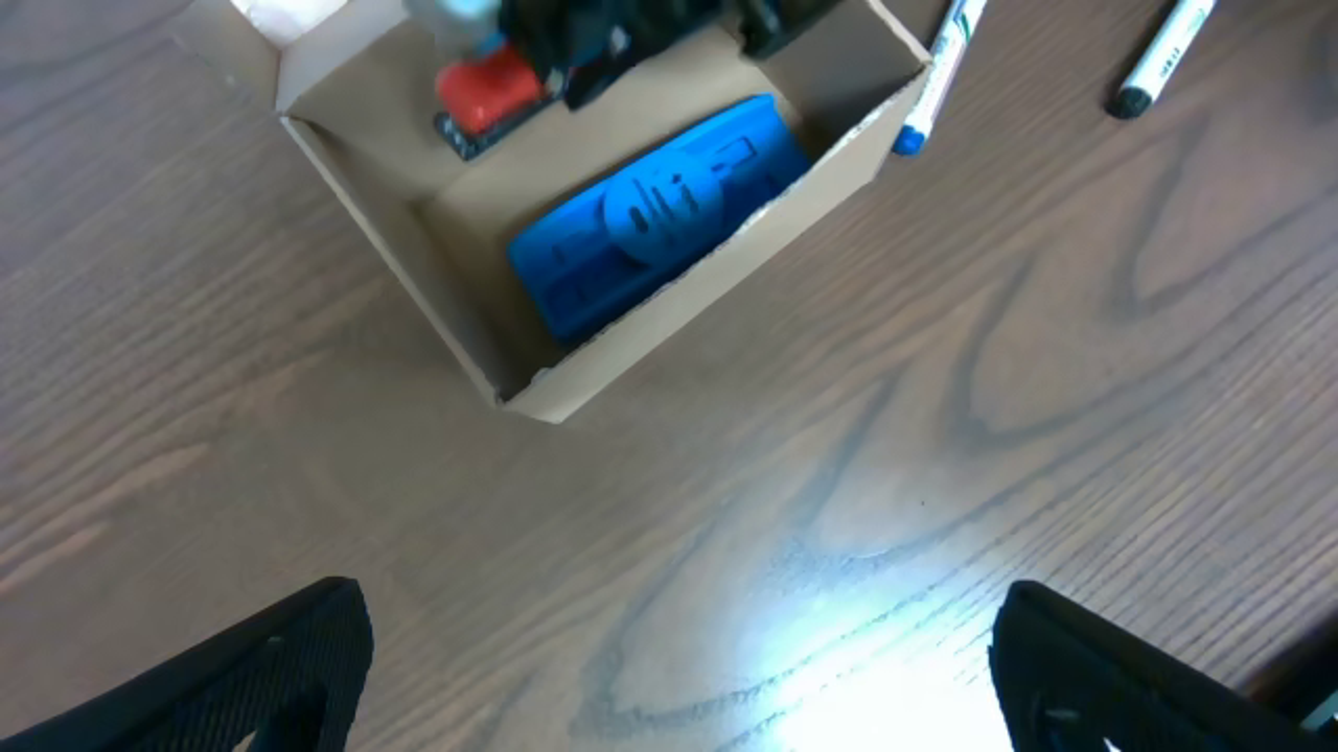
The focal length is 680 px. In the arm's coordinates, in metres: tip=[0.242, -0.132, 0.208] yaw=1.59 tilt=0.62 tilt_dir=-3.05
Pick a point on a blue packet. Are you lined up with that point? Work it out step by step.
Blue packet: at (653, 209)
Going straight down, the gripper lands at: (694, 529)
Offset right in the picture ≈ -0.018 m
Offset up in the picture ≈ 0.139 m
Picture right, in the arm's axes = (cos(yaw), sin(yaw)) = (cos(1.59), sin(1.59)) = (-0.019, 1.000)
Picture up, in the arm's axes = (-sin(yaw), cos(yaw)) = (-1.000, -0.019)
Move = offset right × picture right + offset up × picture up = -0.018 × (-0.019, 1.000) + 0.139 × (-1.000, -0.019) = (-0.139, -0.021) m
New position = tip + move = (0.242, -0.132) + (-0.139, -0.021) = (0.103, -0.153) m
Length of the move = √((-0.139)² + (-0.021)²) = 0.141 m
Lined up (within 0.02 m)? 0.141 ≥ 0.02, so no
